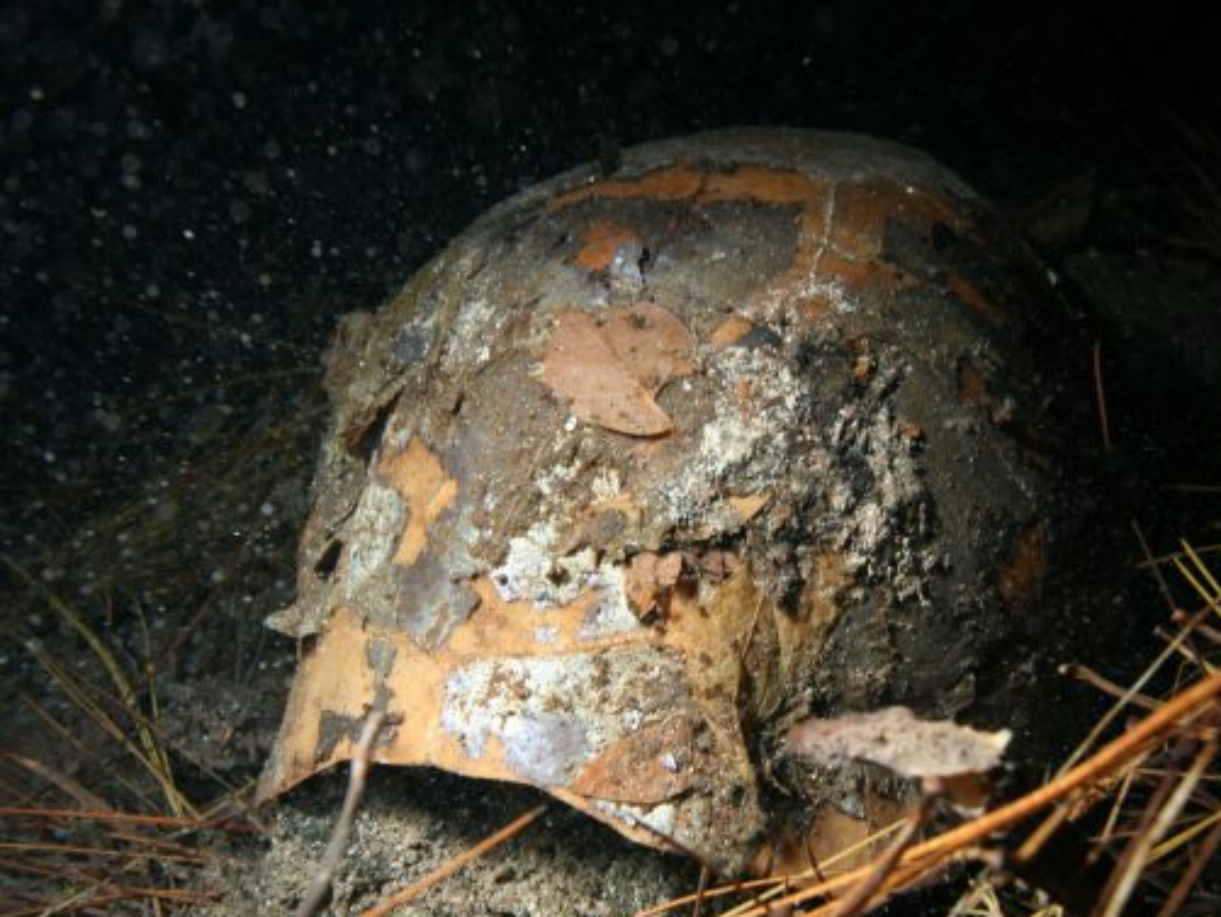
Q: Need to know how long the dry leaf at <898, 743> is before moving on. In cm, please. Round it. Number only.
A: 3
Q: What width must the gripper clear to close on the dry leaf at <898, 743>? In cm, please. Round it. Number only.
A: 1
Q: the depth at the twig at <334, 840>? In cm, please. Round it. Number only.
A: 13
